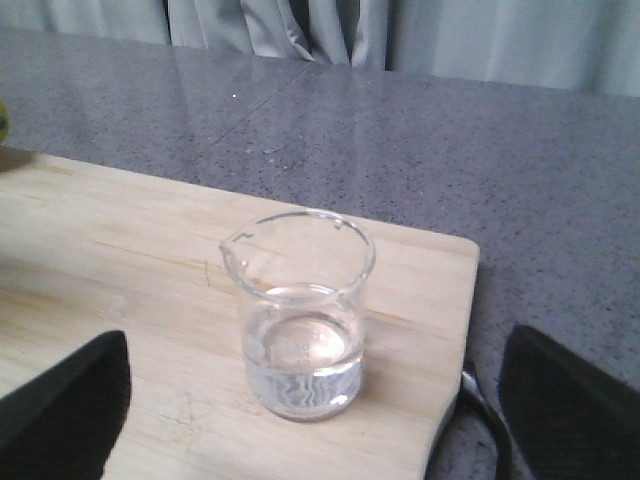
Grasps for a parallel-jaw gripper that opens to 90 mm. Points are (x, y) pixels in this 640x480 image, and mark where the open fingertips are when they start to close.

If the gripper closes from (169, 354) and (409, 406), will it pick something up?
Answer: No

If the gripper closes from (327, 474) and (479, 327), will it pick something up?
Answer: No

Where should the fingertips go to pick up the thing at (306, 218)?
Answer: [[192, 320], [401, 311]]

